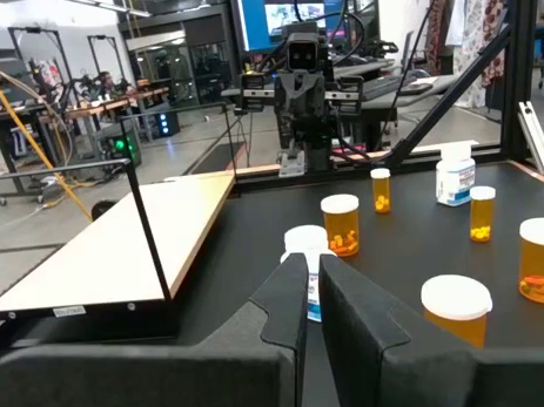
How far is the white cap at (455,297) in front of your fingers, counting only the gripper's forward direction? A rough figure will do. 5 inches.
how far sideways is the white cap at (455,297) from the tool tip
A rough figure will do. Right by 5 inches.
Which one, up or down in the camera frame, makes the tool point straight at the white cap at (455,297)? Down.
